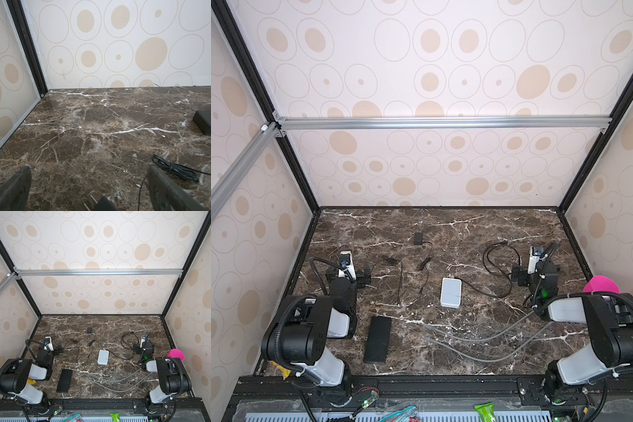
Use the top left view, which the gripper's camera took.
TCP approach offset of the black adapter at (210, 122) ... 13.4 centimeters
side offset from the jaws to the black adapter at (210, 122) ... right 24.6 centimeters
